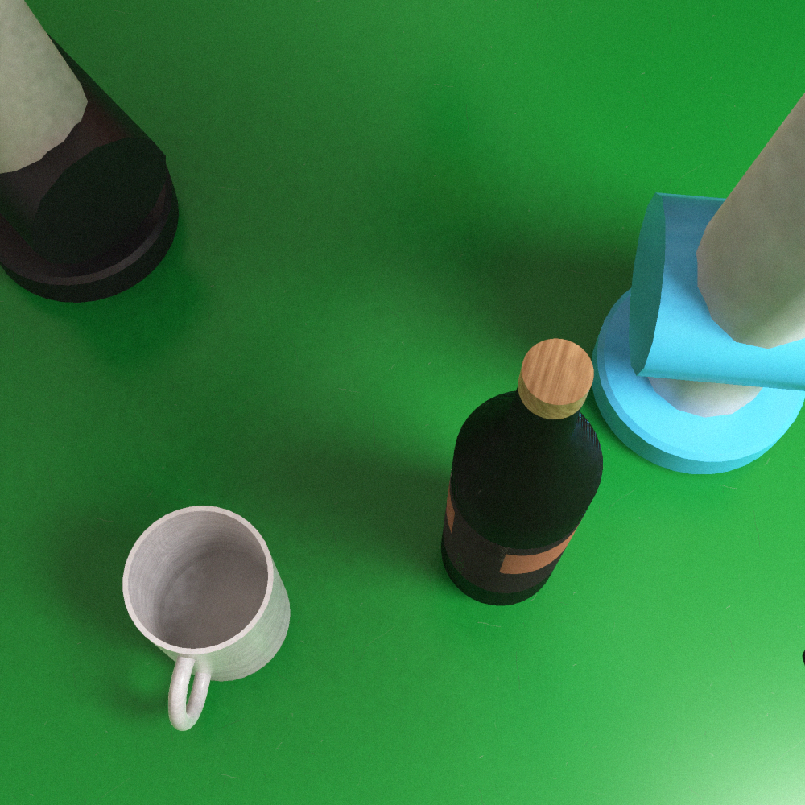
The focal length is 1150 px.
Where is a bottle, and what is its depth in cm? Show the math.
Location: (522, 478)
Endpoints: (458, 435), (588, 506)
Size in the image = sqrt((588 - 458)**2 + (506 - 435)**2) = 148 px
Actual size ~ 7.3 cm
Depth = focal length * actual size / size in the image = 1150 * 7.3 / 148 = 56.7 cm
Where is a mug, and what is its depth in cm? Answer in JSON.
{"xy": [205, 600], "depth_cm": 74.0}
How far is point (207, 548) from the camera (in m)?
0.731
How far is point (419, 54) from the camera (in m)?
0.902
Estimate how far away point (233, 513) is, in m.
0.654
